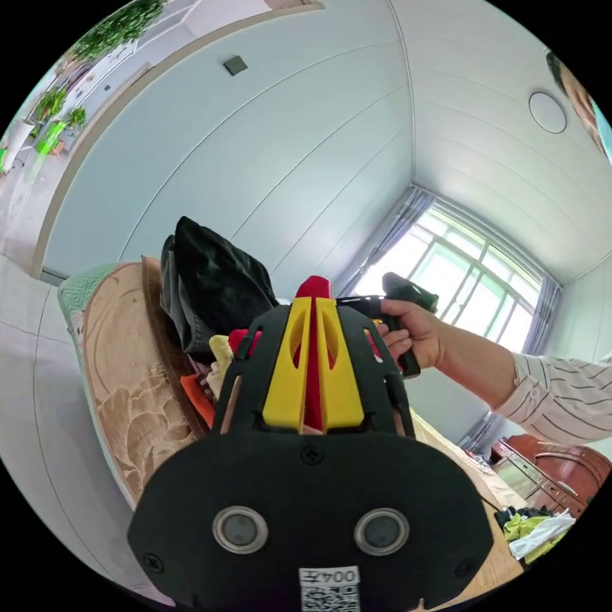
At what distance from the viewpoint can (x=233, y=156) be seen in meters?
1.447

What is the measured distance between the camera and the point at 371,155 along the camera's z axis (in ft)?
7.927

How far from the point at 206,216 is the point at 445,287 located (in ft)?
12.891

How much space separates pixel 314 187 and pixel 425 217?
8.995 ft

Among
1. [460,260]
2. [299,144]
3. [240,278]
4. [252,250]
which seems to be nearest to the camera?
[240,278]

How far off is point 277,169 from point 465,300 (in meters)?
3.709

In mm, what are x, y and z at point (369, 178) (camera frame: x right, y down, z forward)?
(1036, -2099, 2734)

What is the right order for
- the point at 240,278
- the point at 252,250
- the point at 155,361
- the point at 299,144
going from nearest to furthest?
the point at 155,361 < the point at 240,278 < the point at 299,144 < the point at 252,250

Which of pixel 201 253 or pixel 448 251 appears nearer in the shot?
pixel 201 253

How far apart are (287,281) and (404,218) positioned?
9.055ft

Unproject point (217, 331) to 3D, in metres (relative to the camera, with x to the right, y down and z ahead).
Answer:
(-0.205, 0.059, 0.423)

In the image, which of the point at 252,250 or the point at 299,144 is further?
the point at 252,250

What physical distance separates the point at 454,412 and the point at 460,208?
3.996 metres

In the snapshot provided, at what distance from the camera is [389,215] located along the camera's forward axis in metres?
3.636

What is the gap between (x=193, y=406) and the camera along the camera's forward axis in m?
0.329

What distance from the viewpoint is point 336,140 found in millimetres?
1958

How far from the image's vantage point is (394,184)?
319.2cm

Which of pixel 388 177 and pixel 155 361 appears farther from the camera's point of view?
pixel 388 177

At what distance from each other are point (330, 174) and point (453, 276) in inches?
114.55

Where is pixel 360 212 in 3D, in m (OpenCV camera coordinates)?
(0.973, -1.657, 3.176)

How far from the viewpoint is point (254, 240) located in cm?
229.7

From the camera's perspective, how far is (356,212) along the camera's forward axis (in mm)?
3116

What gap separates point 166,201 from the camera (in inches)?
50.97
